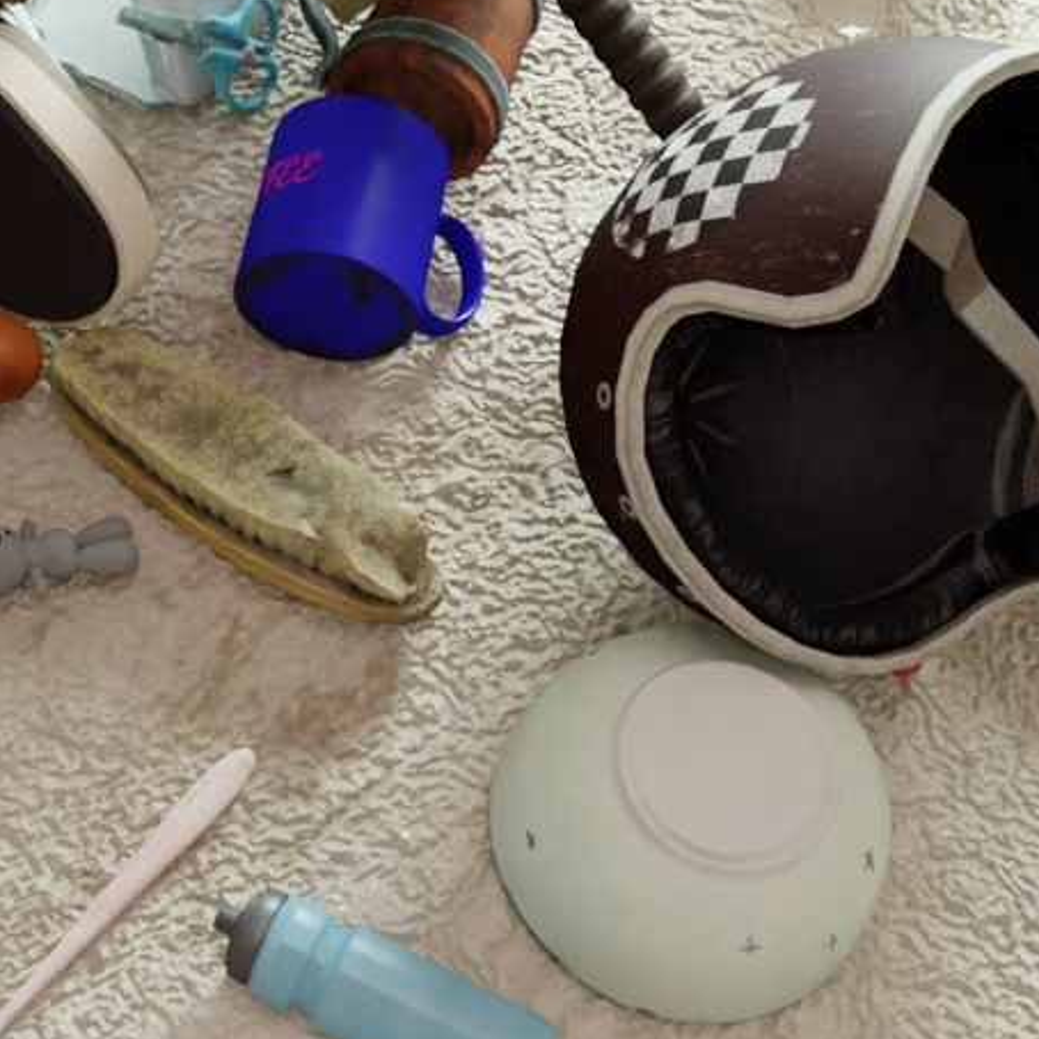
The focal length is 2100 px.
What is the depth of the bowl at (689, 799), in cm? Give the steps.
Opposite edges: (489, 824), (892, 824)
True span parallel to the image plane ≈ 15.1 cm
Span in pixels = 892 − 489 = 403 px
Distance = focal length × true span / span in pixels = 2100 × 15.1 / 403 = 78.7 cm
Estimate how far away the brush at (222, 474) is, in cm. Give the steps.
Opposite edges: (55, 344), (428, 613)
True span parallel to the image plane ≈ 18.9 cm
Span in pixels = √((428 − 55)² + (613 − 344)²) = 460 px
Distance = focal length × true span / span in pixels = 2100 × 18.9 / 460 = 86.3 cm
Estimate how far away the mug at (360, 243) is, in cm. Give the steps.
Opposite edges: (358, 95), (358, 361)
True span parallel to the image plane ≈ 11.5 cm
Span in pixels = 361 − 95 = 266 px
Distance = focal length × true span / span in pixels = 2100 × 11.5 / 266 = 90.8 cm
